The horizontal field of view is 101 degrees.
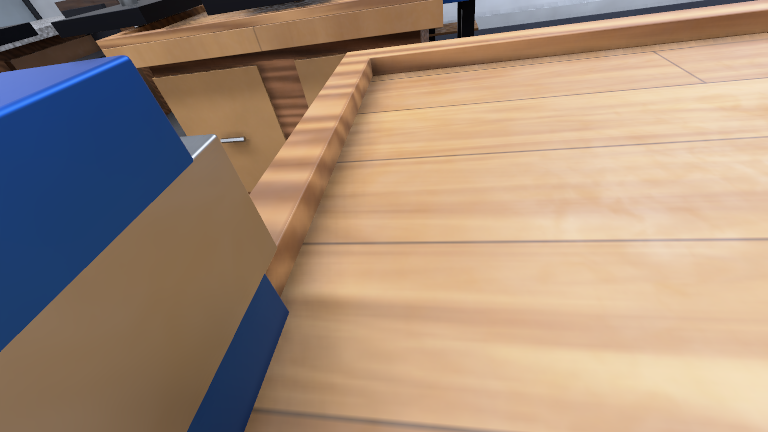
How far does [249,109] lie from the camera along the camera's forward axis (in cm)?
139.9

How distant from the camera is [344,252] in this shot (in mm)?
245

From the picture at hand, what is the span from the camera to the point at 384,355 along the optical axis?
18.1 centimetres

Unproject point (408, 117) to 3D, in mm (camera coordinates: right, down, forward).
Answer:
(31, -125, 403)

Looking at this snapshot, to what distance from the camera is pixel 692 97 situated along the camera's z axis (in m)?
0.34

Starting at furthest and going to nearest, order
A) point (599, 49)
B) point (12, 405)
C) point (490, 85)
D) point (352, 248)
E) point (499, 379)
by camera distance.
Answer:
point (599, 49), point (490, 85), point (352, 248), point (499, 379), point (12, 405)

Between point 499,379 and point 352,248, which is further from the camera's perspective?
point 352,248

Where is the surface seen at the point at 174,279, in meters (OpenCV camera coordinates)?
(-0.081, 0.025, 0.123)

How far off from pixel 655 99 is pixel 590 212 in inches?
8.56

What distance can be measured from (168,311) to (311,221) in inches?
6.28

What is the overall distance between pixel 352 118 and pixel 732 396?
391 millimetres

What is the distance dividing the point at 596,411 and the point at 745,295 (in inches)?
4.56

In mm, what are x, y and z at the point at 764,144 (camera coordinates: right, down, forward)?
(319, -60, 267)

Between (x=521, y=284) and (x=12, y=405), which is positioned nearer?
(x=12, y=405)

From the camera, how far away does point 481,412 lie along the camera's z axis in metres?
0.15

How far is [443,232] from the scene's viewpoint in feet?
0.81

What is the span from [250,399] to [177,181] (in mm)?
119

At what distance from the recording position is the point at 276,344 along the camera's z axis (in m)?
0.20

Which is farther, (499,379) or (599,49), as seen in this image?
(599,49)

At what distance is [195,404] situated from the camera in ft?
0.43

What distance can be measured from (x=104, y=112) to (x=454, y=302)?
0.19 metres

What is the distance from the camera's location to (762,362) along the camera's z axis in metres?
0.15

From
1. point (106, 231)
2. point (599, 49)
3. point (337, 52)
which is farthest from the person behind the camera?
point (337, 52)
